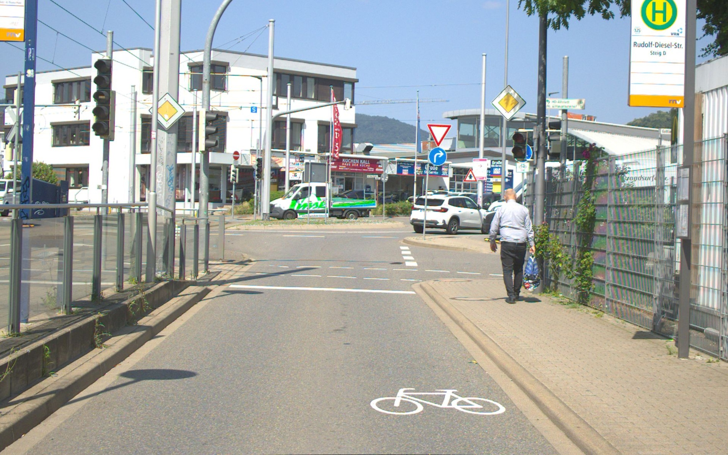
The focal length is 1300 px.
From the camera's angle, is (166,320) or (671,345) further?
(166,320)

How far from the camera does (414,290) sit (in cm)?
2200

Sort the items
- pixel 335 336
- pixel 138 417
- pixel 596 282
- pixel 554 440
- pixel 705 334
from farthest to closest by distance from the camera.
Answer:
pixel 596 282 > pixel 335 336 > pixel 705 334 > pixel 138 417 > pixel 554 440

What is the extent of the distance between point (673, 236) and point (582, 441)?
6.43 metres

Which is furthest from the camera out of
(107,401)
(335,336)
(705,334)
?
(335,336)

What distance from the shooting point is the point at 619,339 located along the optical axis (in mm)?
13898

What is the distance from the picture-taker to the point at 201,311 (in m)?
17.0

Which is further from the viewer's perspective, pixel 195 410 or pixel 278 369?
pixel 278 369

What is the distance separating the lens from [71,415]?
9150 millimetres

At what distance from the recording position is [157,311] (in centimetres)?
1547

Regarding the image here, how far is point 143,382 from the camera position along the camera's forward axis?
35.1ft

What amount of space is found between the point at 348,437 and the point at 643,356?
485cm

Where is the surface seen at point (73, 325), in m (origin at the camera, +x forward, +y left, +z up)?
(11.44, 2.54, -0.90)

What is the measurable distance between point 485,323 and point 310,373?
481 centimetres

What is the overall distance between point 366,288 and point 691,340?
34.9 ft

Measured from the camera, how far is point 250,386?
1053 cm

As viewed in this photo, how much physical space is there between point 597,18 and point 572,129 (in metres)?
5.35

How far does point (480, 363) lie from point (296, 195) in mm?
61786

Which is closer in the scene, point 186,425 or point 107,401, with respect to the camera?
point 186,425

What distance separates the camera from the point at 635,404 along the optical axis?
9.37 m

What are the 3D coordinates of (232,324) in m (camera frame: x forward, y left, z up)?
(15.66, 1.56, -1.22)

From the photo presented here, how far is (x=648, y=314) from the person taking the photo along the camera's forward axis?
1701 centimetres

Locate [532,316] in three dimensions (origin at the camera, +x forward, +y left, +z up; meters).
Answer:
(16.69, -2.19, -1.19)
